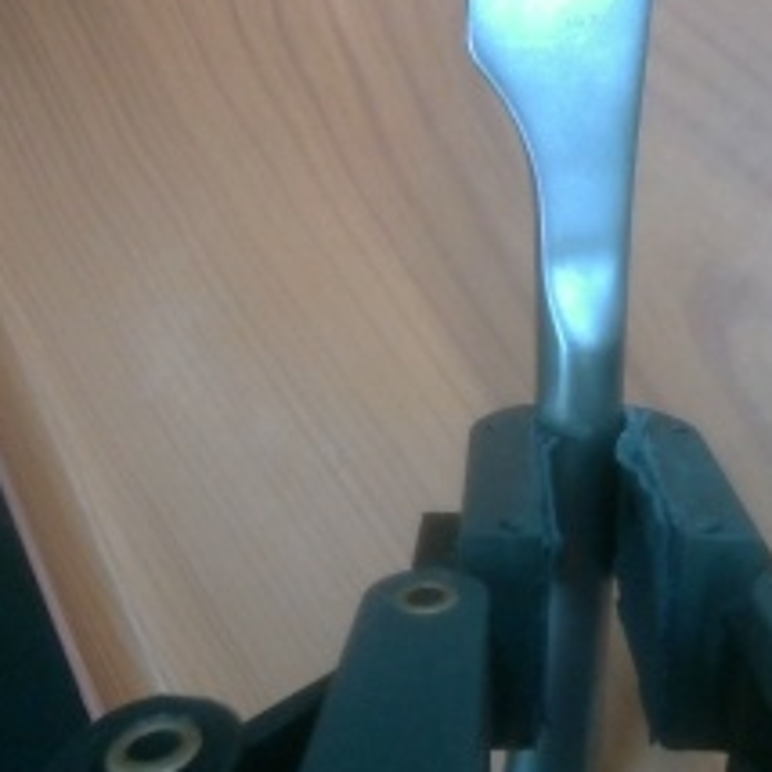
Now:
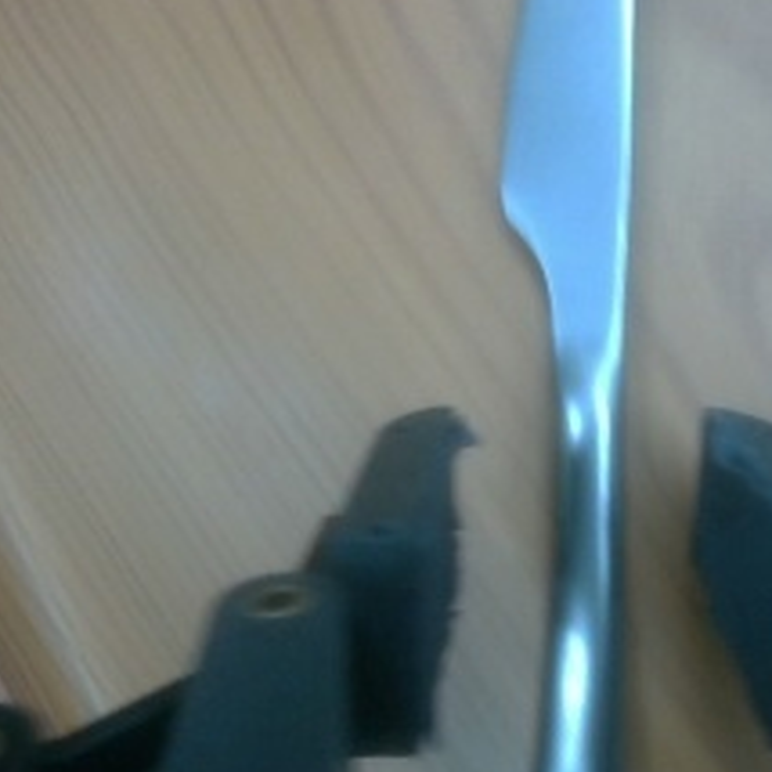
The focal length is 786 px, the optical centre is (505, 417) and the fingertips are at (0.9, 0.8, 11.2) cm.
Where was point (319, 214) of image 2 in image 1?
[358, 274]
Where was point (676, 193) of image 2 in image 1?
[659, 255]
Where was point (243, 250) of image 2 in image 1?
[297, 307]
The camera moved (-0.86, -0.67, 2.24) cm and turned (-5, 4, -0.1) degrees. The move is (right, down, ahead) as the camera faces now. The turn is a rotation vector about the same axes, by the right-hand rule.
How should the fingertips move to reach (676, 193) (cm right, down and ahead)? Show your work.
Match in image 1: (659, 255)
Lens distortion: small
Without the rotation = (659, 255) rotated by (5, -4, 0.1) degrees = (606, 184)
Parallax in x = 606 - 676 = -70 px
Pixels from centre = 606 - 505 = 101 px
Depth = (focal length * move right - pixels from centre * move ahead) / parallax = (786 * (-0.86) - 101 * 2.24) / (-70) = (-675.96 - 226.24) / (-70) = -902.2 / (-70) = 12.9 cm
Right of the camera = (x - centre x) * depth / focal length = (676 - 505) * 12.9 / 786 = 2.8 cm
Down from the camera = (y - centre y) * depth / focal length = (193 - 417) * 12.9 / 786 = -3.7 cm
From the fingertips = (right, down, depth) - fingertips = (2.8, -3.7, 12.9) - (0.9, 0.8, 11.2) = (1.9, -4.5, 1.7) cm
Is that point where the fingertips would close? no
